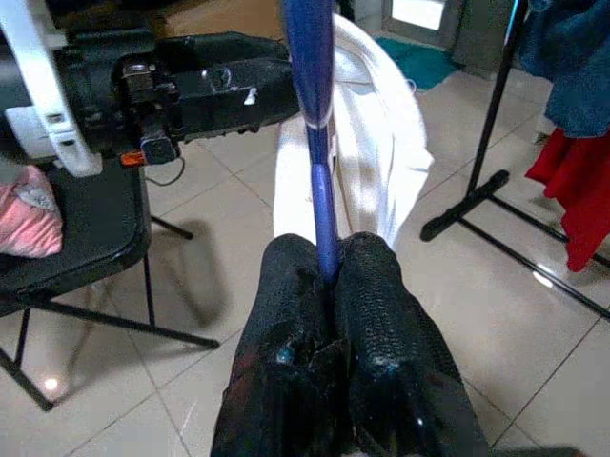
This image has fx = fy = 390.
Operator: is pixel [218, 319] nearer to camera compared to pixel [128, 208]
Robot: No
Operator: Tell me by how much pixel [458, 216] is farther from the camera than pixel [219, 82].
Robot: Pixel [458, 216] sits 94.6 cm further back.
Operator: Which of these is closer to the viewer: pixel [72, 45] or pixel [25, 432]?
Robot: Should be pixel [72, 45].
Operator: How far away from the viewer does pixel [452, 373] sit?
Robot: Its depth is about 6.7 cm.
